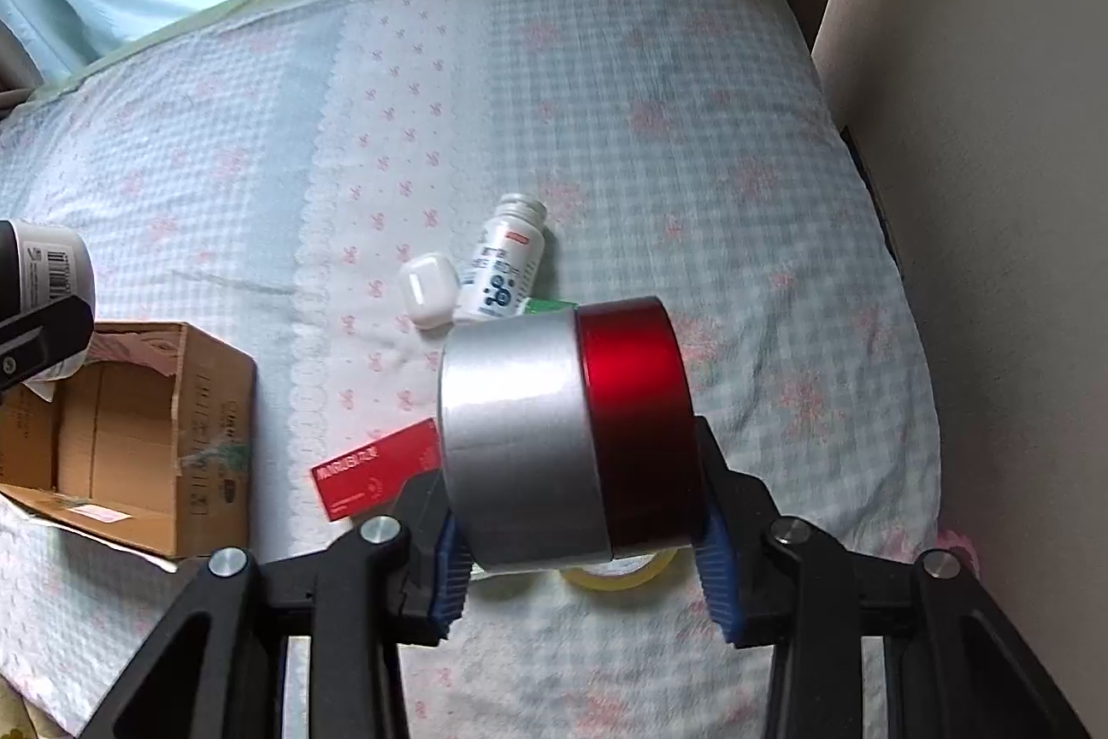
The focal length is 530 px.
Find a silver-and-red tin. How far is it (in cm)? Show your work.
Pixel: (568, 436)
Edges: (442, 458), (696, 418)
Apparent size = √((696 - 442)² + (458 - 418)²) = 257 px
True size ≈ 4.3 cm
Distance = focal length × true size / apparent size = 530 × 4.3 / 257 = 8.9 cm
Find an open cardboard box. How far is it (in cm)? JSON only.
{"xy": [153, 440], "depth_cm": 34.7}
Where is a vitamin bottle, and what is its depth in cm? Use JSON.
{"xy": [505, 269], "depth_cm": 36.1}
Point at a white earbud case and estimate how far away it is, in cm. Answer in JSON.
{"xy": [427, 291], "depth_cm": 38.4}
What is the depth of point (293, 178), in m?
0.438
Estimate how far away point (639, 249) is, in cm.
40.7
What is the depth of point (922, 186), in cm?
51.9
